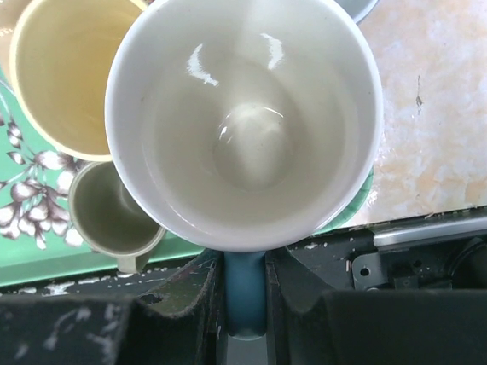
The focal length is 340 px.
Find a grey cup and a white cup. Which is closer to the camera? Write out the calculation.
Grey cup: pixel (109, 221), depth ≈ 23.5 cm
White cup: pixel (244, 111), depth ≈ 14.4 cm
Depths: 14.4 < 23.5
Closer to the camera: white cup
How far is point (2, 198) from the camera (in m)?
0.272
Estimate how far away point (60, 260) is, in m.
0.278
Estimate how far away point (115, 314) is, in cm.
3.4
